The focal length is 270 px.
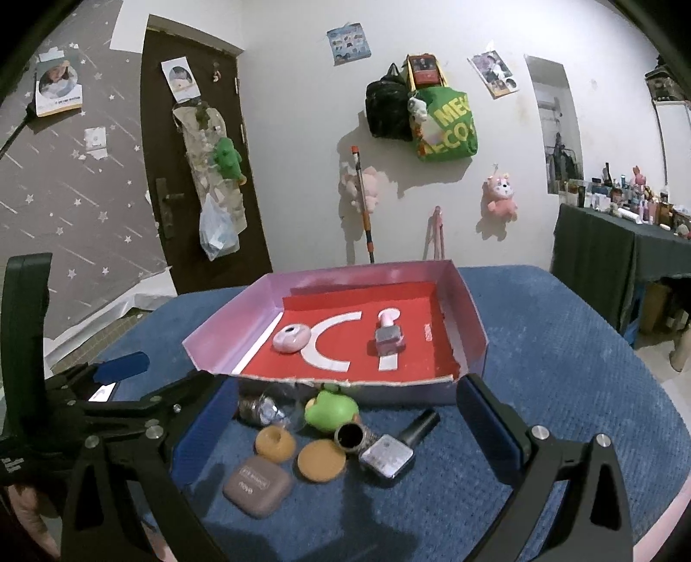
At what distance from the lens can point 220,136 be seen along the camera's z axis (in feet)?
3.519

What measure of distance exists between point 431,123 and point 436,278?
101.2 cm

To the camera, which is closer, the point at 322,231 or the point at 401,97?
the point at 401,97

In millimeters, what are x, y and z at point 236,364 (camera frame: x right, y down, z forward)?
(-151, 87, 333)

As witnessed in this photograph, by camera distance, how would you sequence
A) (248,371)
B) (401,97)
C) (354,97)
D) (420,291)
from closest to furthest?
(248,371) → (420,291) → (401,97) → (354,97)

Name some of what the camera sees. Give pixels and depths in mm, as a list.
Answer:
- green toy (330, 410): 203 mm
- taupe eyeshadow case (256, 483): 157 mm
- silver-capped polish bottle (395, 450): 171 mm
- tan disc (321, 460): 175 mm

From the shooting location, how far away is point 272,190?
4.868ft

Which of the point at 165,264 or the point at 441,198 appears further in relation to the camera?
the point at 441,198

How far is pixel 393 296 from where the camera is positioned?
413 mm

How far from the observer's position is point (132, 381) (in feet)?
1.032

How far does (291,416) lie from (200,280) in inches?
41.15

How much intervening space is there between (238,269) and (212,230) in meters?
0.336

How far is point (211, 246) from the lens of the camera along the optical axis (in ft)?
3.439

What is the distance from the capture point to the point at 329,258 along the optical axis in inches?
63.37

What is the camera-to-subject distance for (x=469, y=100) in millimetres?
986

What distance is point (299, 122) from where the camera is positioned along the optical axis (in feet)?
4.107

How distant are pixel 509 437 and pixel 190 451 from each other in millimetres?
101

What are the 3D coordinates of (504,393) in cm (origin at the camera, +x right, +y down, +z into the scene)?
(15.4, 9.0, 21.5)
